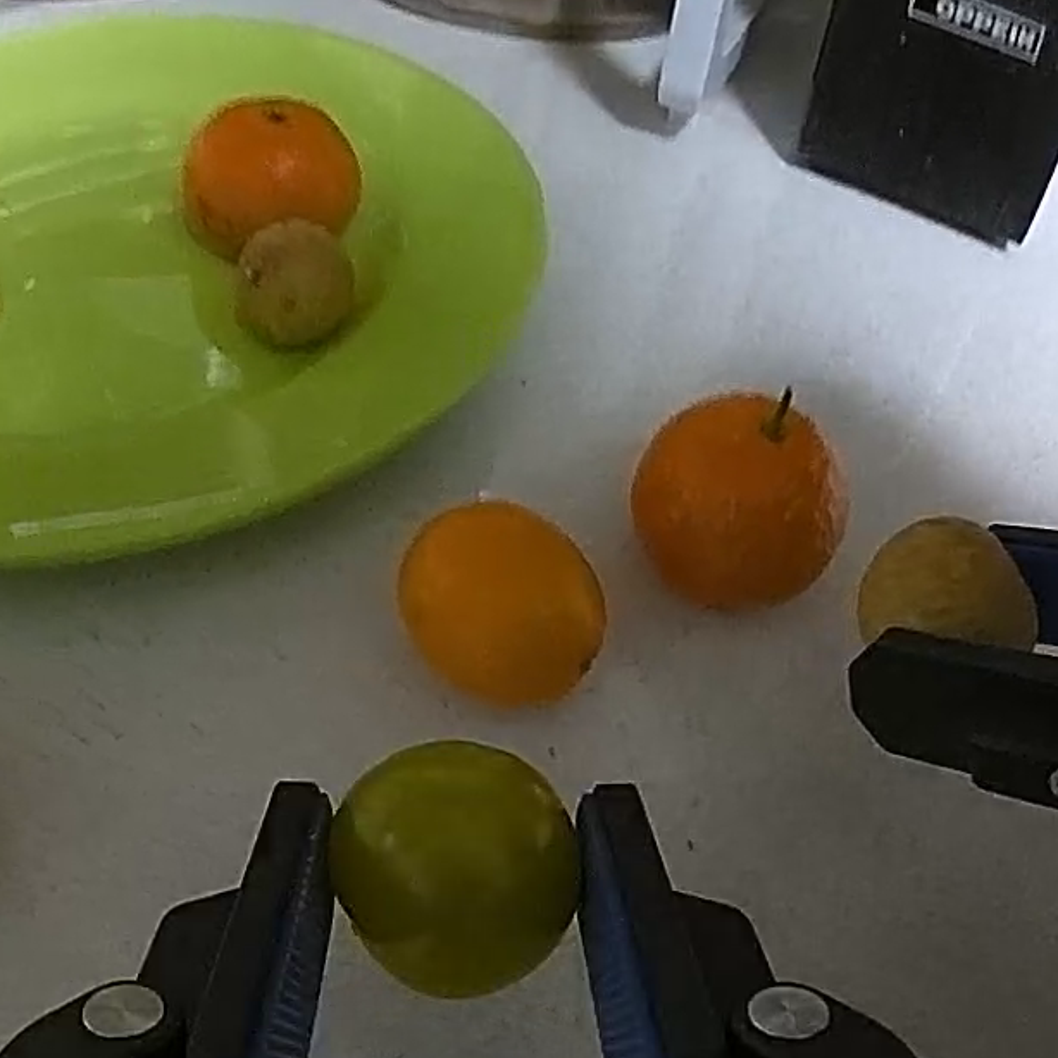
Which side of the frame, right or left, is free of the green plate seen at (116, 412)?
Right

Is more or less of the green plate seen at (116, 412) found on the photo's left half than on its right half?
More

